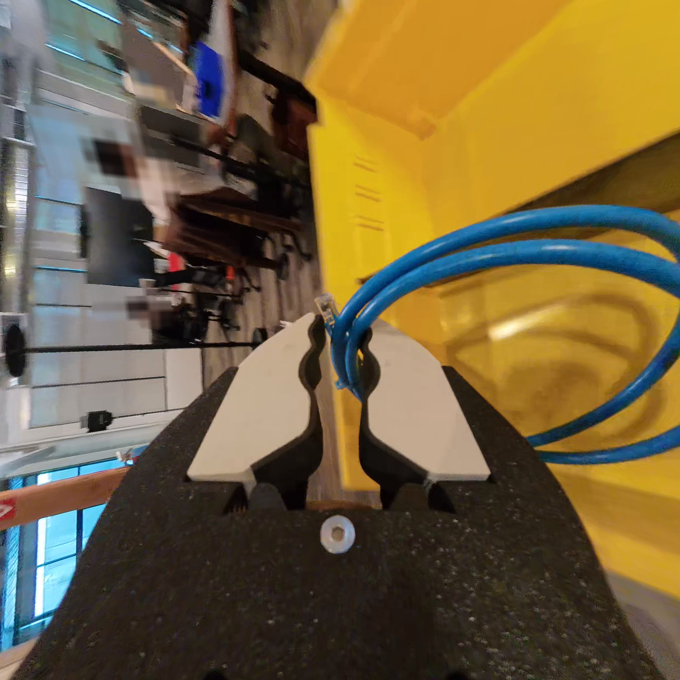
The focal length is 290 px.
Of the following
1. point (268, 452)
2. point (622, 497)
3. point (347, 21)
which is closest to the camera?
point (268, 452)

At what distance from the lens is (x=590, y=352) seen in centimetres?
15.8

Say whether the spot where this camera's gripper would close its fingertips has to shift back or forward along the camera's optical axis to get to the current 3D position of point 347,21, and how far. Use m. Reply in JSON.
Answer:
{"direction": "forward", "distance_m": 0.019}

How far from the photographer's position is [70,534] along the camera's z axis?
184.83 inches

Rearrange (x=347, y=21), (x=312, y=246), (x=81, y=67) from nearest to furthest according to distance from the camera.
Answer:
(x=347, y=21)
(x=312, y=246)
(x=81, y=67)

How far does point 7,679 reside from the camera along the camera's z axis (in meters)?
2.023

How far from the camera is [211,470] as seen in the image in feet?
0.208

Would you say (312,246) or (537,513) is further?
(312,246)

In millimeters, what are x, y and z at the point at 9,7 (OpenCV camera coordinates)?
(-4809, -4830, 4146)

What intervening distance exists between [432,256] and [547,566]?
0.265 ft

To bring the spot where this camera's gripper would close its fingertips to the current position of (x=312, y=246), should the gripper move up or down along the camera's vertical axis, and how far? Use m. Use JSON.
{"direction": "up", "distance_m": 0.711}

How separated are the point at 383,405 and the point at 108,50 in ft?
25.364

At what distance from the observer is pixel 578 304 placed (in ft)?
0.531

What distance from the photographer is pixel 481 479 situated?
62 mm

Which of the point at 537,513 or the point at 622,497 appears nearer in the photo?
the point at 537,513

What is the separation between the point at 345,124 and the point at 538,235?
0.151 metres

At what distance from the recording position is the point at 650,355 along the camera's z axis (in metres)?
0.139

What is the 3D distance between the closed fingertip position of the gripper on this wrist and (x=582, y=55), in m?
0.198

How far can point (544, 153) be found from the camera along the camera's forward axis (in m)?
0.171

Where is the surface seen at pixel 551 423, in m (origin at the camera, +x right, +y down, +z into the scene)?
(0.129, 0.051, 0.175)

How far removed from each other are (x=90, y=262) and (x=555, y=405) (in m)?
5.925

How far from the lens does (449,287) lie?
0.228 m

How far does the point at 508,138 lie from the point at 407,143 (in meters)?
0.077

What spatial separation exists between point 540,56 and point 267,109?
11.886 ft

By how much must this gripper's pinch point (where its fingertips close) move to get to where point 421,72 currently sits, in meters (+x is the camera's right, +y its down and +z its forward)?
(0.055, -0.169, 0.047)

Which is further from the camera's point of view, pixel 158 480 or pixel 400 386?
pixel 400 386

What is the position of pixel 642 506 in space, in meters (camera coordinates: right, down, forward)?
(0.142, 0.078, 0.134)
